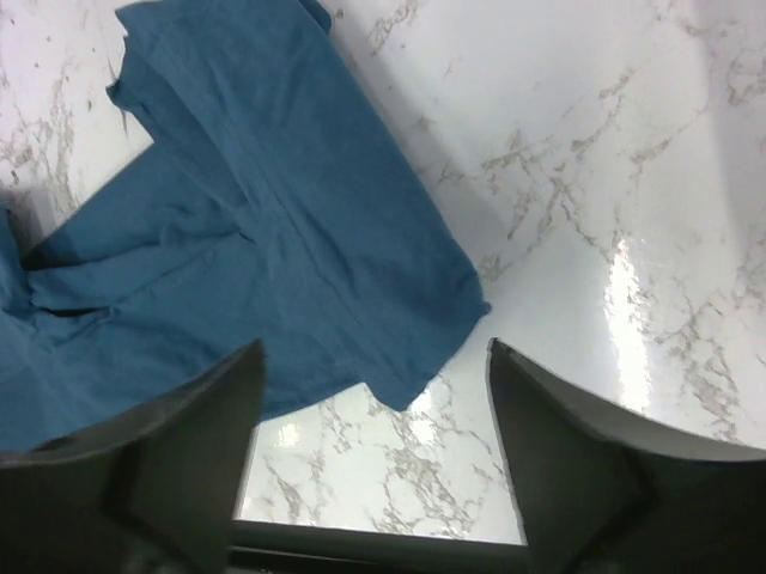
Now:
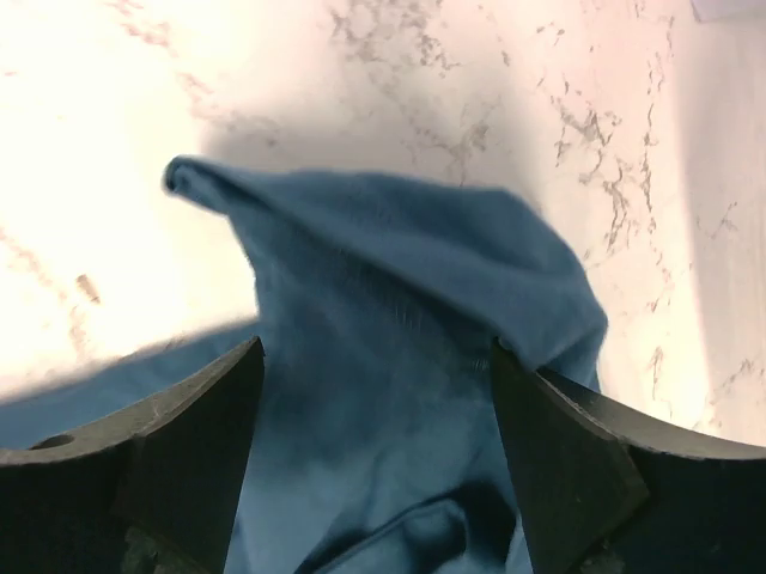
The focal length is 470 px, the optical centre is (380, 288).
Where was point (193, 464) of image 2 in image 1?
on the gripper
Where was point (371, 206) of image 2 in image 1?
out of view
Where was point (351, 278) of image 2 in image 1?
out of view
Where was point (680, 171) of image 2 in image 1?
out of view
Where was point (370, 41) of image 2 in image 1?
out of view
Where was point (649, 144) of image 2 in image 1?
out of view
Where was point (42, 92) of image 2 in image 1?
out of view
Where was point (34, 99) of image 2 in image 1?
out of view
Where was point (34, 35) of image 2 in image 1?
out of view
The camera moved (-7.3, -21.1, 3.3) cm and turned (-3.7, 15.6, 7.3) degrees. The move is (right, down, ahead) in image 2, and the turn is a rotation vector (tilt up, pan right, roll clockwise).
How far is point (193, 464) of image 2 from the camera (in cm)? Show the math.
Match in image 1: it moves with the camera, so can't triangulate
Depth ≈ 9.4 cm
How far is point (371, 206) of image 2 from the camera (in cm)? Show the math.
Match in image 1: out of view, so can't triangulate
Depth ≈ 15.1 cm
